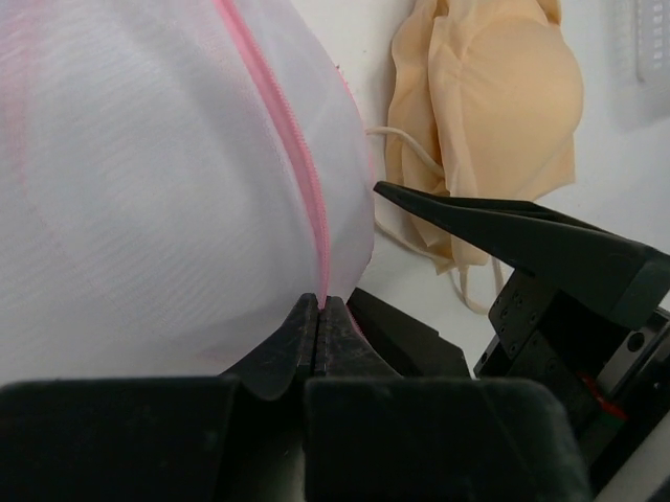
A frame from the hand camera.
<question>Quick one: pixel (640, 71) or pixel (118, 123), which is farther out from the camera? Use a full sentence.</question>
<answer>Of pixel (118, 123) and pixel (640, 71), the camera is farther from pixel (640, 71).</answer>
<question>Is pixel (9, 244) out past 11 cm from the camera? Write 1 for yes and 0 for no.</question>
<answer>1</answer>
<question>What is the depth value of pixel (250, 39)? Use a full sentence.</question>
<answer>The estimated depth of pixel (250, 39) from the camera is 18.7 cm.</answer>
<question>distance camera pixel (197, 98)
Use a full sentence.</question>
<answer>Pixel (197, 98) lies at roughly 18.1 cm from the camera.</answer>
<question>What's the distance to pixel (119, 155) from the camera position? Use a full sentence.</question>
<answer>Pixel (119, 155) sits 16.7 cm from the camera.</answer>
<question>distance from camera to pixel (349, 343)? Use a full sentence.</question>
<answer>The estimated depth of pixel (349, 343) from the camera is 9.5 cm.</answer>
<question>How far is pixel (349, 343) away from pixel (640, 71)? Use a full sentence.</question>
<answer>A string stretched from pixel (349, 343) to pixel (640, 71) would measure 49.8 cm.</answer>
